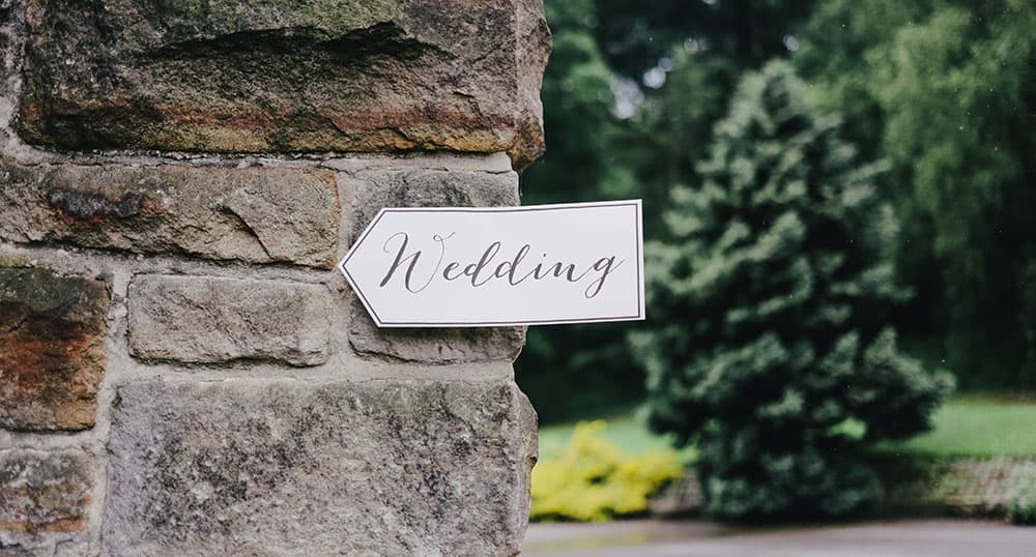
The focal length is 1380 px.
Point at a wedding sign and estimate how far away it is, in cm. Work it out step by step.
Location: (499, 266)
Edge pixels: (342, 270), (642, 260)
Size in the image = sqrt((642 - 342)^2 + (270 - 260)^2) = 300 px
Actual size: about 28.6 cm
Distance from the camera = focal length * actual size / size in the image = 1380 * 28.6 / 300 = 131.6 cm
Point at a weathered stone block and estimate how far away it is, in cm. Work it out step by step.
Location: (227, 320)
Edge pixels: (130, 316), (328, 324)
Size in the image = sqrt((328 - 130)^2 + (324 - 316)^2) = 198 px
Actual size: about 18.9 cm
Distance from the camera = focal length * actual size / size in the image = 1380 * 18.9 / 198 = 131.7 cm
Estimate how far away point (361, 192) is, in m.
1.336
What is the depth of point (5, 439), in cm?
130.9
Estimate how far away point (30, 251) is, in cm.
133.1
